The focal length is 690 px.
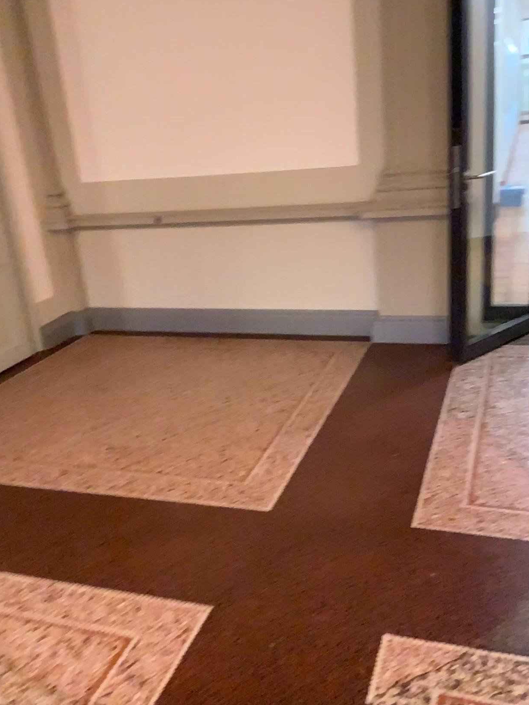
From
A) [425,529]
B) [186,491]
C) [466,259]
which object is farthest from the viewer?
[466,259]

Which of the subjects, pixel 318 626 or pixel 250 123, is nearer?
pixel 318 626

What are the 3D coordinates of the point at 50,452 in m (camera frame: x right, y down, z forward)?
(-1.06, 0.50, 3.41)

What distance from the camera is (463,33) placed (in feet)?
13.1

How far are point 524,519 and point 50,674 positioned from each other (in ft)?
5.49

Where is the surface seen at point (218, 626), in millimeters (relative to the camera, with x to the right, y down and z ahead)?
(-142, 848, 2133)

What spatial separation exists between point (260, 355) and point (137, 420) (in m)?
1.06

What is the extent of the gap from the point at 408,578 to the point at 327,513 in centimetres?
49

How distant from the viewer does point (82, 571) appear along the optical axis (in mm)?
2461

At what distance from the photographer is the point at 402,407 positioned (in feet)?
11.5

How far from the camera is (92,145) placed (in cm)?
480

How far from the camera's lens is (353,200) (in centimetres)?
431

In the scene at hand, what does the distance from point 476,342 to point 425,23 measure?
1826 millimetres

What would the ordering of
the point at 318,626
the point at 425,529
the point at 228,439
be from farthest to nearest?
the point at 228,439
the point at 425,529
the point at 318,626

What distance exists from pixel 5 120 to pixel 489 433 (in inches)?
145

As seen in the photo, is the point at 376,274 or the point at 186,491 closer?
the point at 186,491

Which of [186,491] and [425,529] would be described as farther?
[186,491]

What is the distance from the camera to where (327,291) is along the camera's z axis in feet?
15.0

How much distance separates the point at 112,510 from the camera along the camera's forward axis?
9.33 feet

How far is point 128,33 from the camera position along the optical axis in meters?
4.44

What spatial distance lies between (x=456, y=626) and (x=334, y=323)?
2.77 meters

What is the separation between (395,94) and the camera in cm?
398

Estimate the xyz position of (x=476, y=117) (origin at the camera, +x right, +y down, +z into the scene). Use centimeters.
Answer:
(124, -138, 402)
